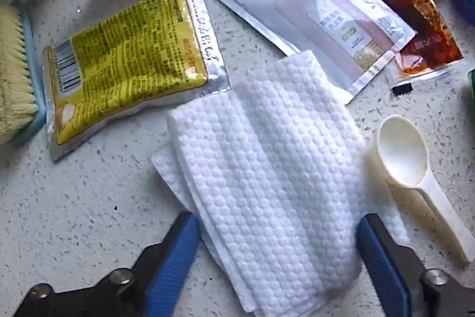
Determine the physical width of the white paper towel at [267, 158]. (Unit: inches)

Close to 3.0 in.

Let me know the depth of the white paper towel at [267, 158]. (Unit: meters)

0.118 m.

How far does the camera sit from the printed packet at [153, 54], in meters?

I'd estimate 0.124 m.

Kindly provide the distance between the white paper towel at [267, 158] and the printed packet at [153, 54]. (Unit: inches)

Just about 2.7 in.

